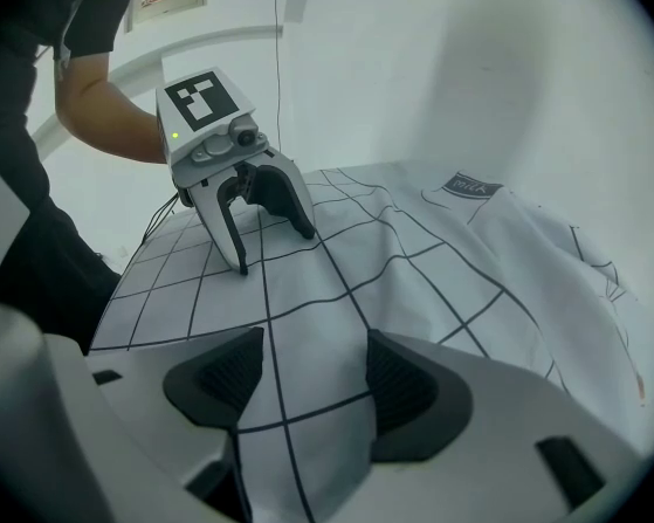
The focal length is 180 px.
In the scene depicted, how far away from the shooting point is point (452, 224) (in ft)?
0.58

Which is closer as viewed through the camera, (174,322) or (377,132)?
(174,322)

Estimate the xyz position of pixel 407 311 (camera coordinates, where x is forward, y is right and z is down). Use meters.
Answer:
(0.112, 0.054, 0.034)

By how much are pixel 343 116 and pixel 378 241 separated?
0.67 m

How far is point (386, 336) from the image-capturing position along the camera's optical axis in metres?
0.08

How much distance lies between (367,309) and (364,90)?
659mm

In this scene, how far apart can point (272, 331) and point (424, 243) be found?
0.15 m

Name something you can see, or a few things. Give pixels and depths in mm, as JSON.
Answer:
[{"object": "tablecloth", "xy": [412, 263], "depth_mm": 141}]

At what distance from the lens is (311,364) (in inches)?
3.93

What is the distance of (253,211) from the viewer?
0.27 m

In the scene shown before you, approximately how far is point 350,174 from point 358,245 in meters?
0.23

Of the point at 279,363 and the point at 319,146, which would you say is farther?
the point at 319,146

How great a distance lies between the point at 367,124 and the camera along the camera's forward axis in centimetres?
48.0

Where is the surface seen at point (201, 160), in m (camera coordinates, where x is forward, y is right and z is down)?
(0.128, -0.117, -0.093)

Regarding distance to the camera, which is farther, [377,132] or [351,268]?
[377,132]

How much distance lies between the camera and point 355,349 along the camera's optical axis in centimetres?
10.3

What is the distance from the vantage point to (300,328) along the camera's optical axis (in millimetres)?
118

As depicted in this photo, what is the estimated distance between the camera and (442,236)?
0.17 meters
